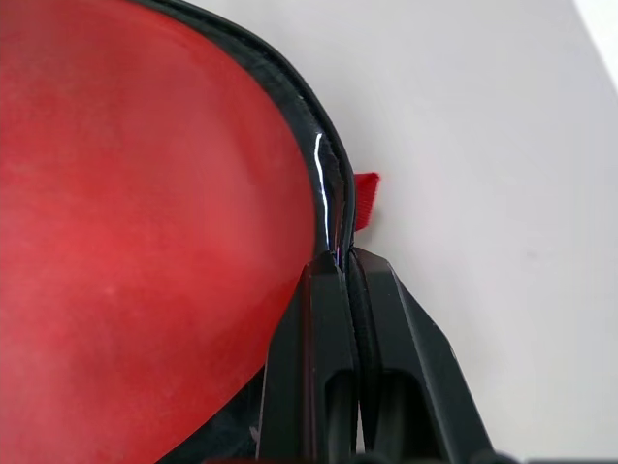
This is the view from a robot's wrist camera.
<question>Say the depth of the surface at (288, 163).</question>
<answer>12 cm.</answer>
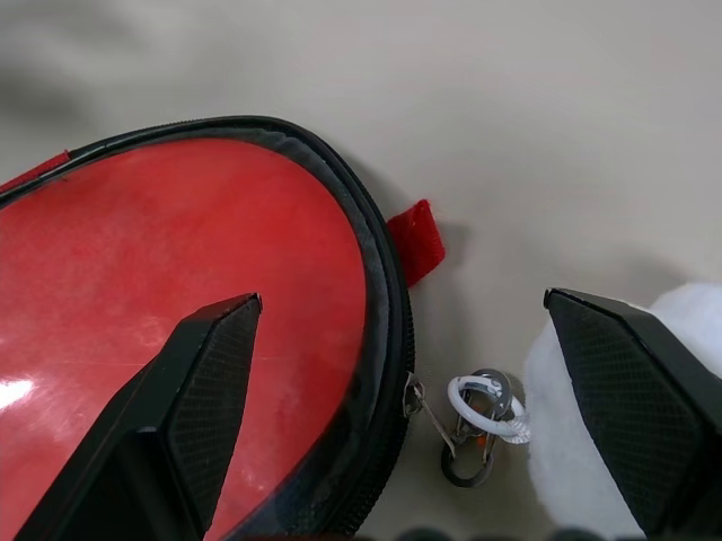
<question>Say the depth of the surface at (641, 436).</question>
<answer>7 cm.</answer>
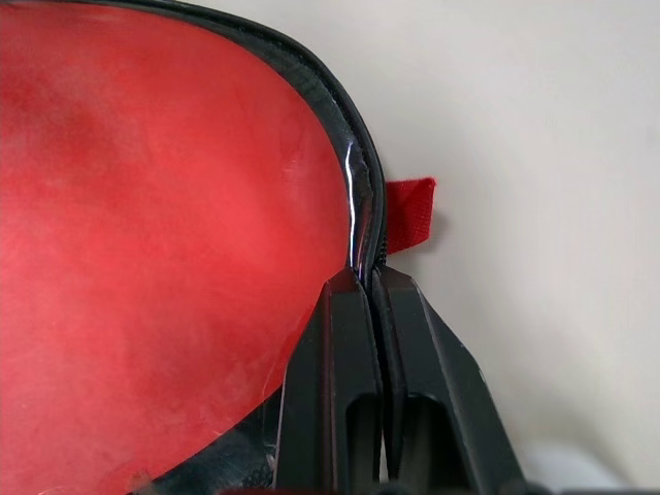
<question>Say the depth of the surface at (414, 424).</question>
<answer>6 cm.</answer>
